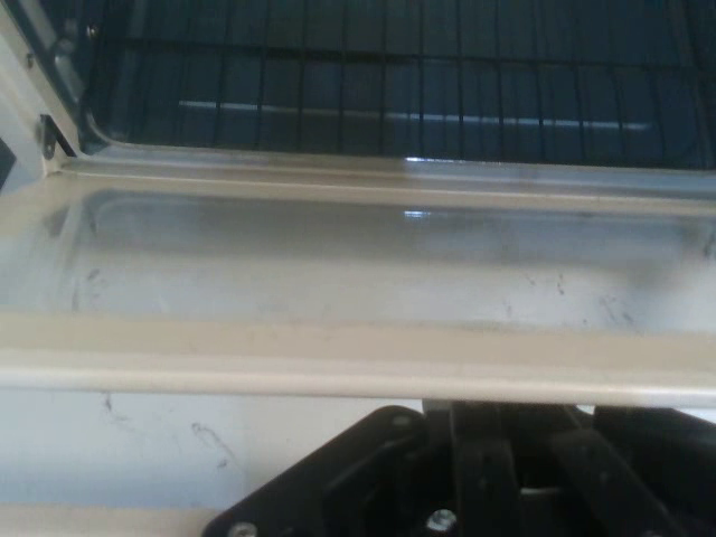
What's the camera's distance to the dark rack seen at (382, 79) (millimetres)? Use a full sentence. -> Measured from the camera, the dark rack seen at (382, 79) is 415 millimetres away.
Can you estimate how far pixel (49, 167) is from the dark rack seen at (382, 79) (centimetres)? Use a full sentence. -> In the real scene, the dark rack seen at (382, 79) and pixel (49, 167) are separated by 19.5 centimetres, point to point.
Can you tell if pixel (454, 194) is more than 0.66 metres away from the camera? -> No
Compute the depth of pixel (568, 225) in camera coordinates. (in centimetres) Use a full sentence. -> In this image, the depth of pixel (568, 225) is roughly 40.2 centimetres.
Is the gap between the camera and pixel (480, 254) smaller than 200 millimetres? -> No
